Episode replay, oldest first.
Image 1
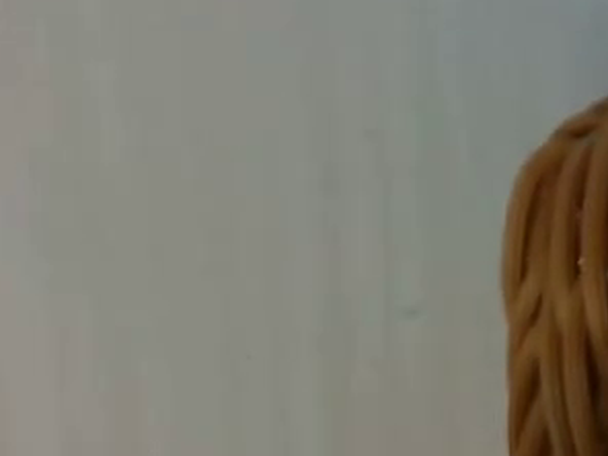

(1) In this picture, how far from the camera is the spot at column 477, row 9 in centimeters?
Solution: 29.7
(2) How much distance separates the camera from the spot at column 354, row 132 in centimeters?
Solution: 28.5
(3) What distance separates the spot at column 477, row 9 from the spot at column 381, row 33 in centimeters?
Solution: 2.6
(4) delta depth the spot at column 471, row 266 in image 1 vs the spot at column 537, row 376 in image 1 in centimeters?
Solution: 13.6
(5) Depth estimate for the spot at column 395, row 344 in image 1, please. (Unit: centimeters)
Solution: 28.8
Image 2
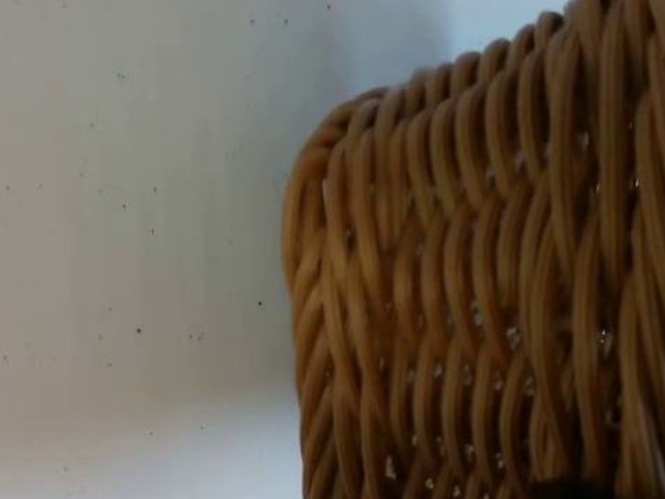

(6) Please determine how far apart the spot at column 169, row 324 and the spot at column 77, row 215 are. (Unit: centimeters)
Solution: 5.0
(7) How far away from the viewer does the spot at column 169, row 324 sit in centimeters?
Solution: 29.3
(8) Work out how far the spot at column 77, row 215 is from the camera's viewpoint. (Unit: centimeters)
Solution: 26.7
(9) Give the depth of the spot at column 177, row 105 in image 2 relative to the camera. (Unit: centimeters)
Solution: 29.6
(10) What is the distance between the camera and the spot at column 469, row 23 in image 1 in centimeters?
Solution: 29.6
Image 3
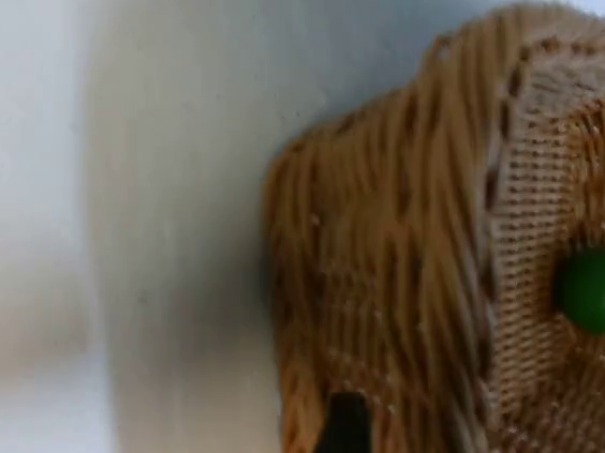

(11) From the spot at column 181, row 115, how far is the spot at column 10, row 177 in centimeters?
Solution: 4.1
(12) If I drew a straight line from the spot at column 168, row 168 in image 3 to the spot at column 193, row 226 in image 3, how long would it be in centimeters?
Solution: 1.5
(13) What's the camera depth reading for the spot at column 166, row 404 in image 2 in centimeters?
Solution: 29.2
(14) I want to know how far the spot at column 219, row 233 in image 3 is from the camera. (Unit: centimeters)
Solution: 16.2
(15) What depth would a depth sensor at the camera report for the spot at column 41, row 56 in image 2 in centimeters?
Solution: 25.9
